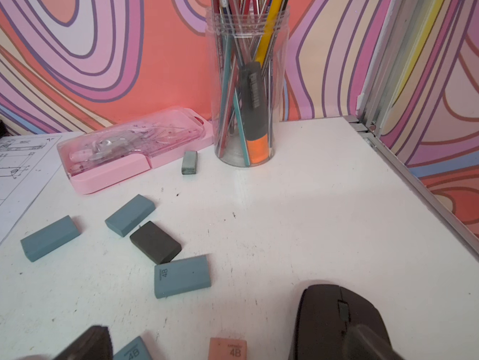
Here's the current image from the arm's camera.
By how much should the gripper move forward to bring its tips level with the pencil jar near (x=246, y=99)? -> Close to 236mm.
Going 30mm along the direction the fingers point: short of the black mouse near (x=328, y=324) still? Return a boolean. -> true
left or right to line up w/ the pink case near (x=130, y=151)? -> Hmm, left.
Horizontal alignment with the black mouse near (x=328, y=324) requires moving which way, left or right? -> Confirmed: right.
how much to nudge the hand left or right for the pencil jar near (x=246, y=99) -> Roughly 9mm to the right for the pencil jar near (x=246, y=99).
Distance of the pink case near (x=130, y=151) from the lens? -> Roughly 321mm.
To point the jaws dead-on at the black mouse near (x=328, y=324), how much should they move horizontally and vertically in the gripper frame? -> The alignment correction needed for the black mouse near (x=328, y=324) in the end effector's frame is 59mm to the right and 47mm down.
